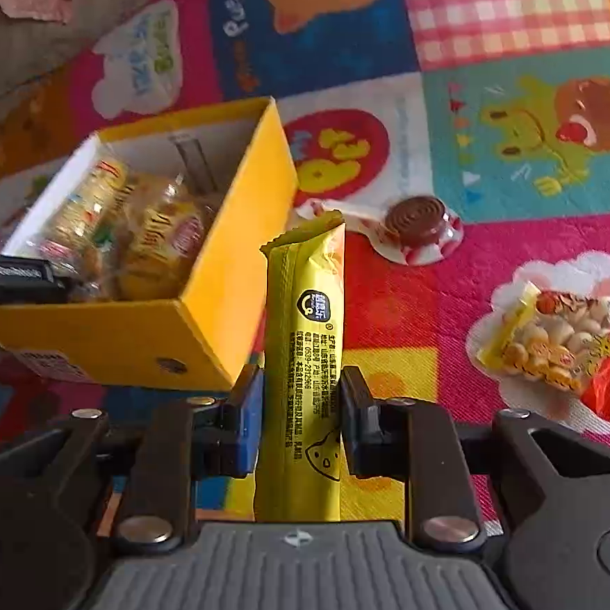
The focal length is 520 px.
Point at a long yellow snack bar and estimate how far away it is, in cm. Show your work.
Position in the image: (302, 342)
Opposite edges: (264, 365), (341, 367)
Size in pixels = √((341 − 264)² + (367 − 365)²) = 77 px
Actual size ≈ 1.9 cm
Distance = focal length × actual size / size in pixels = 520 × 1.9 / 77 = 12.8 cm
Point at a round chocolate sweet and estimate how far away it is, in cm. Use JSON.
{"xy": [420, 219], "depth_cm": 32.2}
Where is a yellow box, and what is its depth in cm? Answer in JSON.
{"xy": [180, 334], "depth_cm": 24.3}
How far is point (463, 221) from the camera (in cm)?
33.1
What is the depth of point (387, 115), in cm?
43.8
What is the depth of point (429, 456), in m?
0.076
